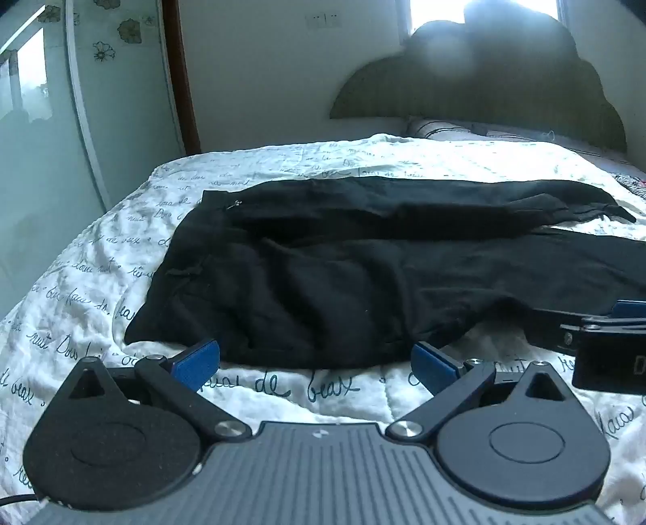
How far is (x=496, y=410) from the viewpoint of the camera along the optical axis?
63 millimetres

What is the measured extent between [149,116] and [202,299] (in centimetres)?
128.4

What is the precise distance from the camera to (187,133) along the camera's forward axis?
1424 millimetres

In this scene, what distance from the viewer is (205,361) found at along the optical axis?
12.7cm

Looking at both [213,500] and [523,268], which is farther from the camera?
[523,268]

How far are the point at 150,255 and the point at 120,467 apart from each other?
371 millimetres

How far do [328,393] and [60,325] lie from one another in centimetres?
30.3

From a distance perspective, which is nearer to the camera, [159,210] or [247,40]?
[159,210]

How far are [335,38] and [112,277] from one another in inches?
59.21

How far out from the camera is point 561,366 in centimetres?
20.2

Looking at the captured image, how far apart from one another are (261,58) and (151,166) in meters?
0.776

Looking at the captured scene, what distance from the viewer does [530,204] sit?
1.343ft

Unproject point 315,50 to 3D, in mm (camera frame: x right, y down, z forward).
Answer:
(-9, -1125, 1219)

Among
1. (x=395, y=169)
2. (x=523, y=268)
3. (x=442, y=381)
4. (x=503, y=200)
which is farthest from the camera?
(x=395, y=169)

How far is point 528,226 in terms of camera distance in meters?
0.392

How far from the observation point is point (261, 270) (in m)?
0.290

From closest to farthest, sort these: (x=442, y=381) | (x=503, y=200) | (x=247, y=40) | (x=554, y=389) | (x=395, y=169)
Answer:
(x=554, y=389) < (x=442, y=381) < (x=503, y=200) < (x=395, y=169) < (x=247, y=40)

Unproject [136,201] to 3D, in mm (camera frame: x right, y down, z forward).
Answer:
(-365, -147, 520)

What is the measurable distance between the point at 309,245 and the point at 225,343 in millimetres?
151

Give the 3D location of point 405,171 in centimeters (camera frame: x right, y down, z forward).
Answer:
(17.0, -20.1, 54.8)

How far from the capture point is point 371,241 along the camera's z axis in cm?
33.8

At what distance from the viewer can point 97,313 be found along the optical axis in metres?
0.263

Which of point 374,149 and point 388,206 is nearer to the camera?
point 388,206
